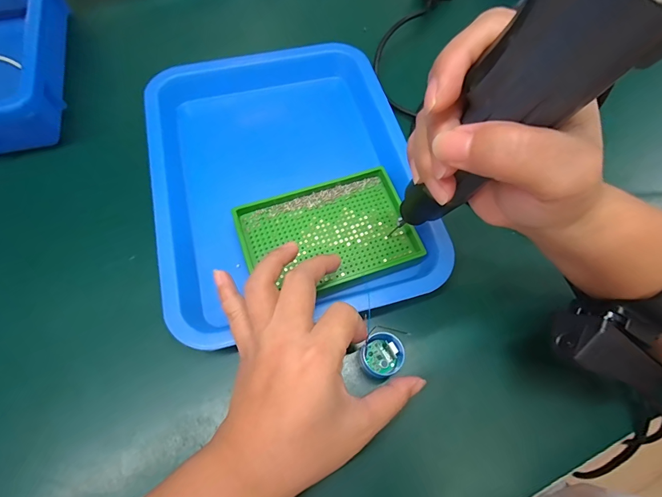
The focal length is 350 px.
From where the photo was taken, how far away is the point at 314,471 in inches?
7.70

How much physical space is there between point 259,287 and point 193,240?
0.125 metres

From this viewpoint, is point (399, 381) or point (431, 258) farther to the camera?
point (431, 258)

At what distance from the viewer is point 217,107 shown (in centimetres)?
37.8

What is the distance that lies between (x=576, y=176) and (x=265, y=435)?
0.187 metres

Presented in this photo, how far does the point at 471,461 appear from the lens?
258mm

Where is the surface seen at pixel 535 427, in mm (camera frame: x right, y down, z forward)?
(153, 134, 265)

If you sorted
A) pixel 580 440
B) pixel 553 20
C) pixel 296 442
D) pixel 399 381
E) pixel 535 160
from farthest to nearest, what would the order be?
pixel 580 440 > pixel 399 381 > pixel 296 442 > pixel 535 160 > pixel 553 20

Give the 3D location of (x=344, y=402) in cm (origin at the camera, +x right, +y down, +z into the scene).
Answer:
(0.8, 8.7, 20.0)

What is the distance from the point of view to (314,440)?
0.190m

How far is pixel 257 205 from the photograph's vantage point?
298mm

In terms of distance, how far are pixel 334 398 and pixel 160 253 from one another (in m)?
0.172

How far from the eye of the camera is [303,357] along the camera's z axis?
19.1 centimetres

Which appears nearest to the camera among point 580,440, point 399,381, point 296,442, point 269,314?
point 296,442

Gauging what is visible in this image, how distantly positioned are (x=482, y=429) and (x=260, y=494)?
17.2 cm

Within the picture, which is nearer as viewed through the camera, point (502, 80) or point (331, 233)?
point (502, 80)

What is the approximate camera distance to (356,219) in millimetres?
302

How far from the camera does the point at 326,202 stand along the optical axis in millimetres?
306

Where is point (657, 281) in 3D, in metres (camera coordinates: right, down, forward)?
(0.175, 0.018, 0.190)

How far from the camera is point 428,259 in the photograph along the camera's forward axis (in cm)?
28.6

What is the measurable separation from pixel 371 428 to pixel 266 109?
332 mm

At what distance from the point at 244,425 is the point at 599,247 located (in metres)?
0.212

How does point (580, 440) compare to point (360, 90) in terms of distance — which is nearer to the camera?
point (580, 440)
